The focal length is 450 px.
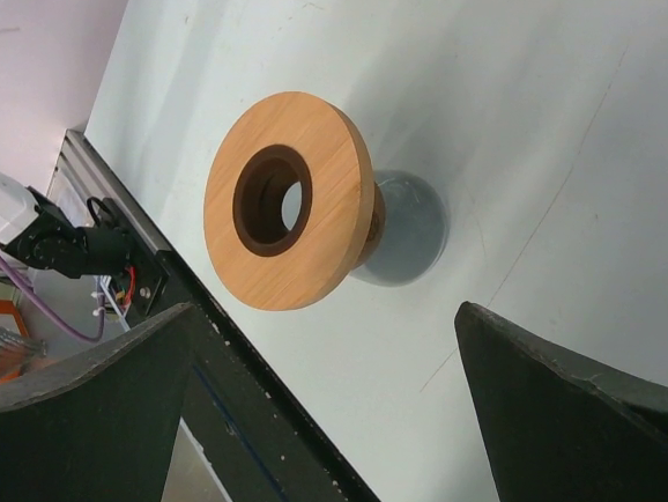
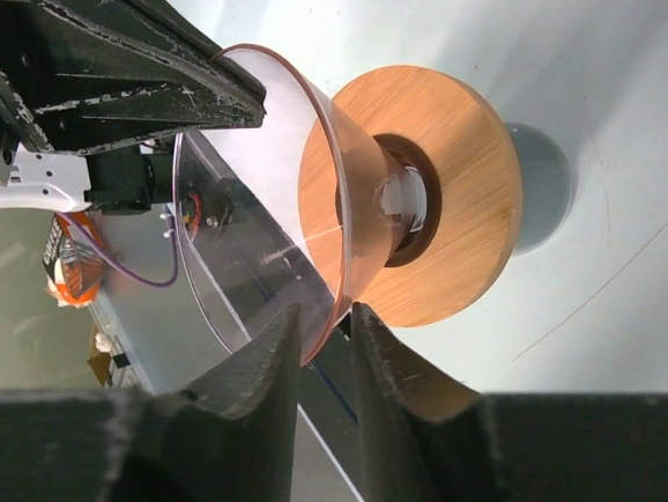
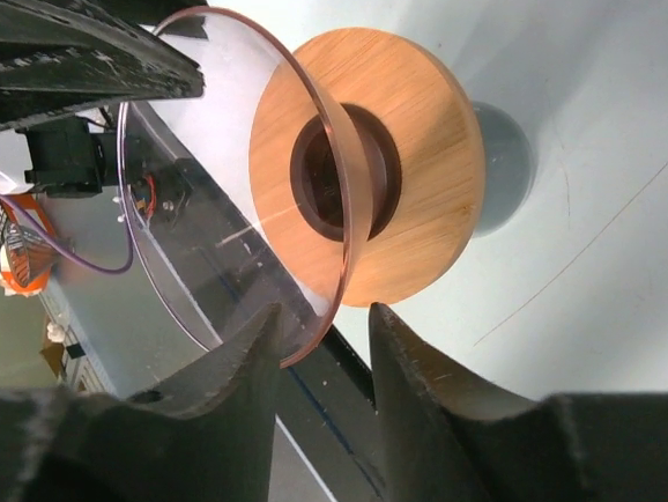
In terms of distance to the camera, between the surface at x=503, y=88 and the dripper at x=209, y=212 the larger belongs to the surface at x=503, y=88.
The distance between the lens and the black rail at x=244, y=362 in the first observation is 462mm.
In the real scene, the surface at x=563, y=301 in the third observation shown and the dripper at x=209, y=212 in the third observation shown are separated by 223mm, point to point.
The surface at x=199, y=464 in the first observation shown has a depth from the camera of 491mm.
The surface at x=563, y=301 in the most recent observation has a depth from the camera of 286mm.
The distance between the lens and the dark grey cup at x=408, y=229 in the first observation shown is 356mm.
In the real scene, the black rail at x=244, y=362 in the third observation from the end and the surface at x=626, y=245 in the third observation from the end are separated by 350mm, point to point.
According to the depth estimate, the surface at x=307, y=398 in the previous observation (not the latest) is 496mm from the camera.
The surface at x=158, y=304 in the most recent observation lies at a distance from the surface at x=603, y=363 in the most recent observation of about 527mm.
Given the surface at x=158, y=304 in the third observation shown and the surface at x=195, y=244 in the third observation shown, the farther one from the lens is the surface at x=158, y=304 in the third observation shown.
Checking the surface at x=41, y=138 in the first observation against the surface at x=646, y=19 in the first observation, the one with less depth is the surface at x=646, y=19 in the first observation.
